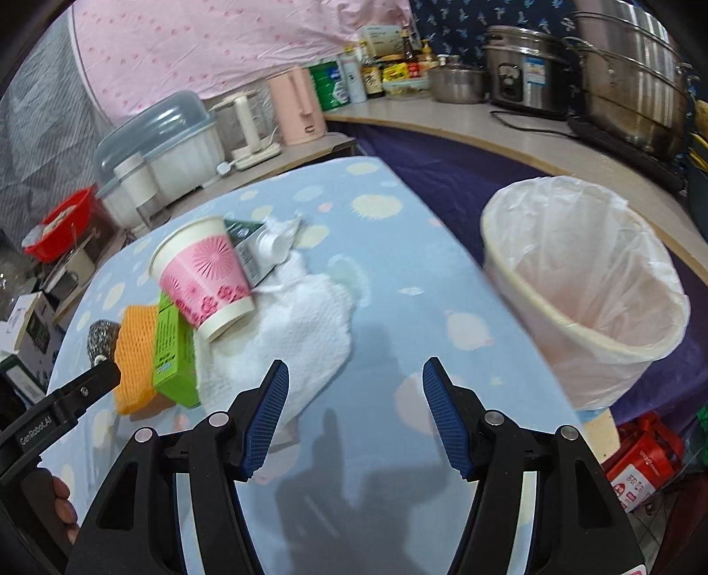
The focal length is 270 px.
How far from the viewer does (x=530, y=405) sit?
0.481 feet

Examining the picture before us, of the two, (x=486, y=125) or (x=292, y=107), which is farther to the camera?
(x=292, y=107)

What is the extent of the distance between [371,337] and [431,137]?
54.2 centimetres

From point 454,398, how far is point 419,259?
0.599ft

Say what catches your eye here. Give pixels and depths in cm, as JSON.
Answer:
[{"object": "cup", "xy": [204, 274], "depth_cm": 18.1}, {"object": "white tissue", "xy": [304, 327], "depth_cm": 20.2}, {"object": "bin", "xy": [588, 292], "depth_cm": 29.4}]

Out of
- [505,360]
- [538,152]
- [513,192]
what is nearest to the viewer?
[505,360]

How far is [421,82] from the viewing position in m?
0.641

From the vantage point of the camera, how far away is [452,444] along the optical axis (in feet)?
0.252

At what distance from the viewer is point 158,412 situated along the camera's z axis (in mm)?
179

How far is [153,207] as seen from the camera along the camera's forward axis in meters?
0.519

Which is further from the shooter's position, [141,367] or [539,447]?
[141,367]

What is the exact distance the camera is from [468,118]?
0.471 m

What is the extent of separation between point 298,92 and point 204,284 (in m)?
0.697

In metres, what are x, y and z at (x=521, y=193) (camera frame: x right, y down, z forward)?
(0.194, -0.122, 0.263)

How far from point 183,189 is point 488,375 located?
79.9cm

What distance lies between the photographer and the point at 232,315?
0.185 meters

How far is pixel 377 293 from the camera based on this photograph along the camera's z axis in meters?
0.230

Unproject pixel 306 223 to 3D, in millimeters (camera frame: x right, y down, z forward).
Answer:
(-59, -89, 319)
